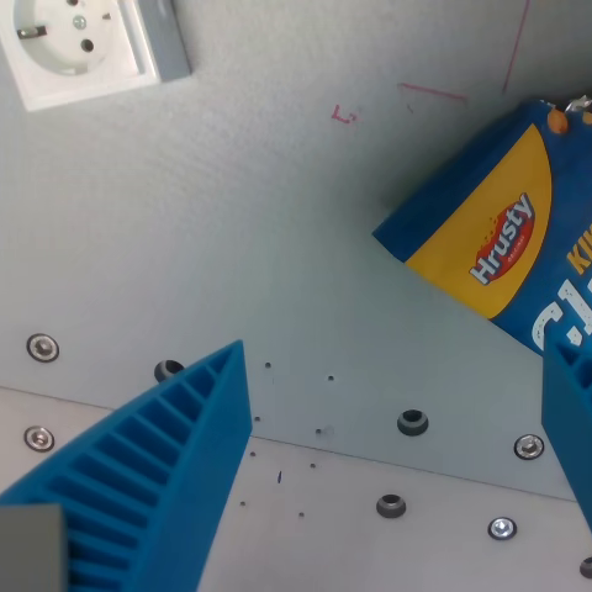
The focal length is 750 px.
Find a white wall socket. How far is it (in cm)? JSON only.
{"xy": [72, 49], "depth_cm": 32.6}
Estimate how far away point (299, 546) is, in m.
0.488
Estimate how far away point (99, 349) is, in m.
0.425
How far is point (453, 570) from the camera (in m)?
0.496
